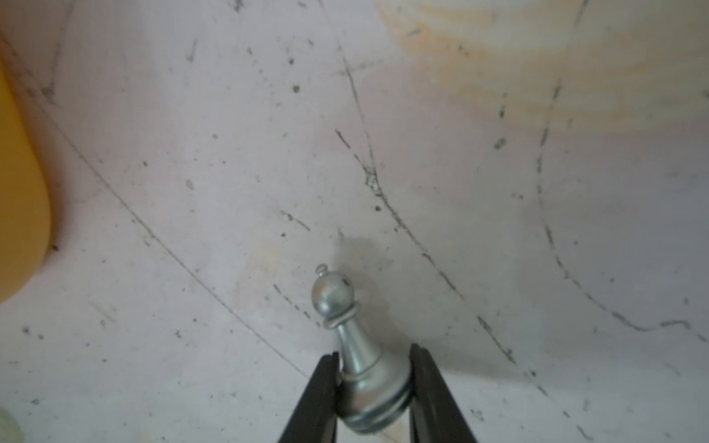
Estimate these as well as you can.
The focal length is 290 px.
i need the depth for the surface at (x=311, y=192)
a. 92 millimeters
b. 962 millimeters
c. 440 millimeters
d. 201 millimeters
a. 92 millimeters
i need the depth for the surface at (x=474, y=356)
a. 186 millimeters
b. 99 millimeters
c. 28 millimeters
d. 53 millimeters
b. 99 millimeters
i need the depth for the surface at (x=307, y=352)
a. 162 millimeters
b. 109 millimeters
b. 109 millimeters
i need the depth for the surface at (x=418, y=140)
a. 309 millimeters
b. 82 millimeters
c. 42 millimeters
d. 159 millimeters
b. 82 millimeters
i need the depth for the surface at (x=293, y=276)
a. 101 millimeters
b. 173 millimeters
a. 101 millimeters
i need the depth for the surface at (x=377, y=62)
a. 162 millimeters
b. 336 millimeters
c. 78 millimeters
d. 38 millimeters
c. 78 millimeters
